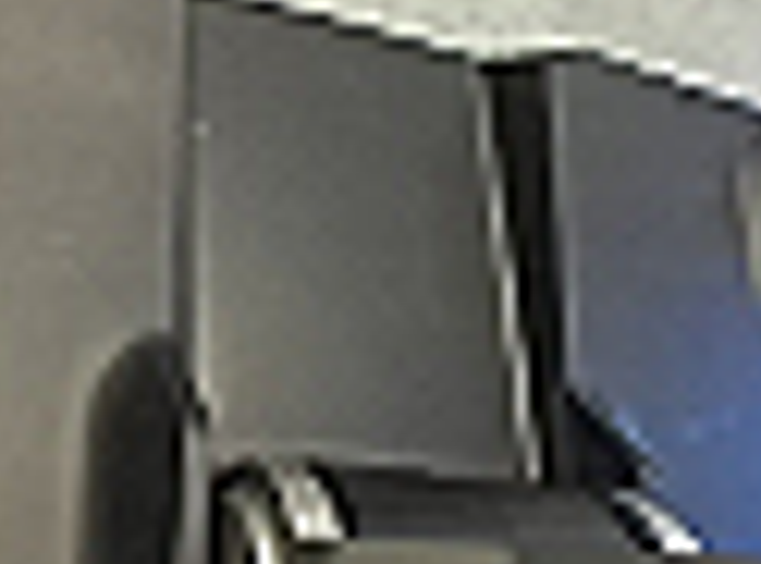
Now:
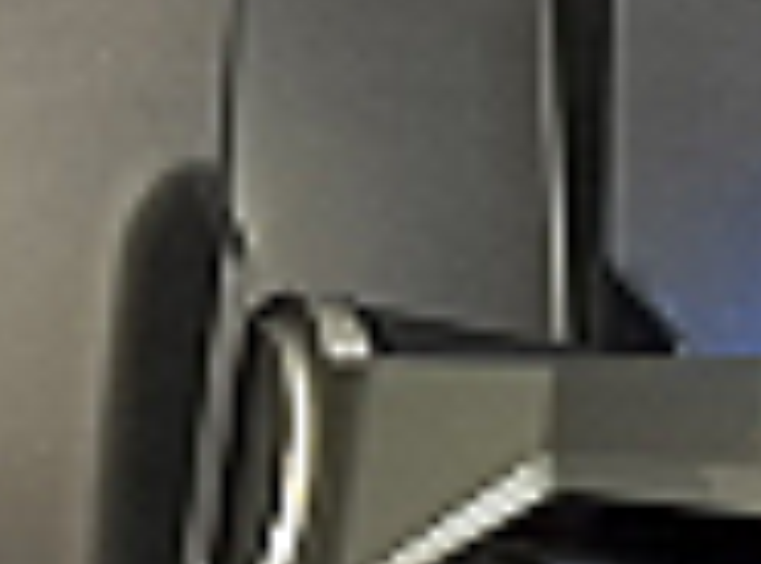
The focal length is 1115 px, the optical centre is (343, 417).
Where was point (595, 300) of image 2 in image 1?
[559, 427]
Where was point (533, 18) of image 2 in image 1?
[477, 153]
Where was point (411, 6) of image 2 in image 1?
[357, 153]
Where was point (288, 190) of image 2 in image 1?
[248, 345]
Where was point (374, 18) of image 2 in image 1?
[322, 169]
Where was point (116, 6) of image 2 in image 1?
[67, 187]
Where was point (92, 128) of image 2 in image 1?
[49, 309]
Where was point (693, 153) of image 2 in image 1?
[643, 273]
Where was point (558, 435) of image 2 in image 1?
out of view
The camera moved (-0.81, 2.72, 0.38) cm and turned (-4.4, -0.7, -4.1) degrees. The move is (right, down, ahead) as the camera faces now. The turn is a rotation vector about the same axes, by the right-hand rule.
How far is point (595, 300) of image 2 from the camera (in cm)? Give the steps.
Same point in image 1: (559, 427)
Lens distortion: small
With the camera's turn undone = (559, 427) rotated by (4.4, 0.7, 4.1) degrees = (575, 357)
Parallax in y = 357 - 300 = 57 px
Pixels from centre = 357 - 417 = -60 px
Depth = (focal length * move down - pixels from centre * move ahead) / parallax = (1115 * 2.72 - (-60) * 0.38) / 57 = (3032.8 - (-22.8)) / 57 = 3055.6 / 57 = 53.6 cm
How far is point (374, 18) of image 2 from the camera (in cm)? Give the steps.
Same point in image 1: (322, 169)
Lens distortion: small
With the camera's turn undone = (322, 169) rotated by (4.4, 0.7, 4.1) degrees = (357, 77)
Parallax in y = 77 - 18 = 59 px
Pixels from centre = 77 - 417 = -340 px
Depth = (focal length * move down - pixels from centre * move ahead) / parallax = (1115 * 2.72 - (-340) * 0.38) / 59 = (3032.8 - (-129.2)) / 59 = 3162 / 59 = 53.6 cm
